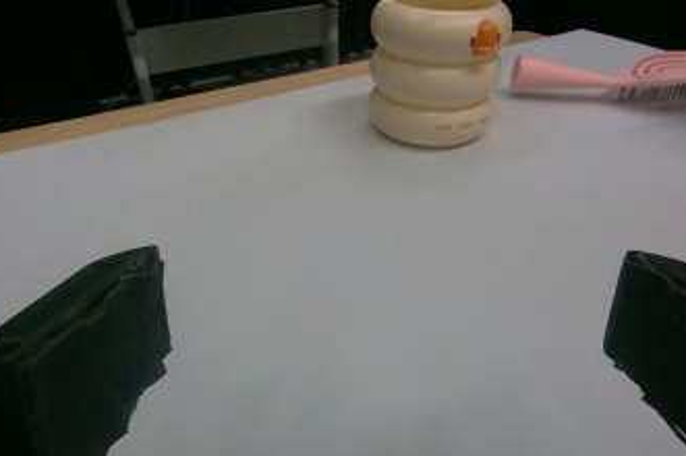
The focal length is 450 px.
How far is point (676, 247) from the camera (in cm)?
26.6
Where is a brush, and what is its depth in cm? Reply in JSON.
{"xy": [639, 81], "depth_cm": 41.5}
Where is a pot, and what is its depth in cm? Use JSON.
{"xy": [438, 71], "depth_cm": 31.8}
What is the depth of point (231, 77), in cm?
207.2
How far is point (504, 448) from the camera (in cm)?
17.2
